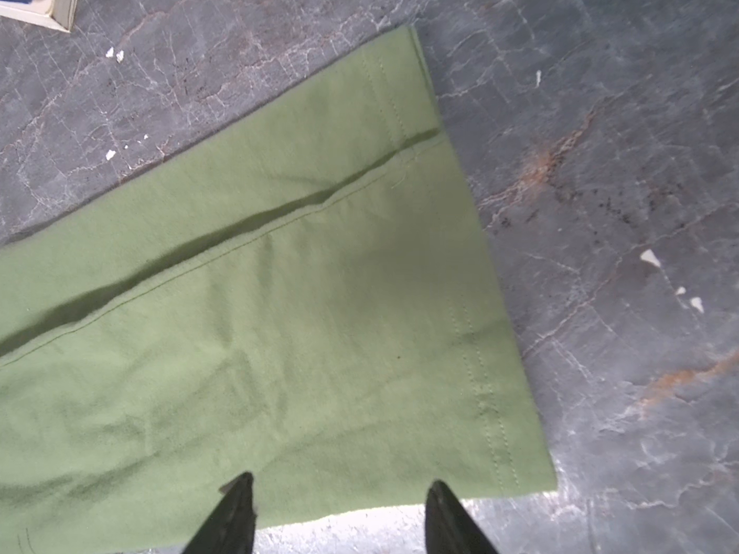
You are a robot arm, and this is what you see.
- If the gripper were to line up with the green fabric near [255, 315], would it shift left or right?
- Should be left.
- fingertips to the green fabric, forward component along the approach axis only?
- Still 10.1 centimetres.
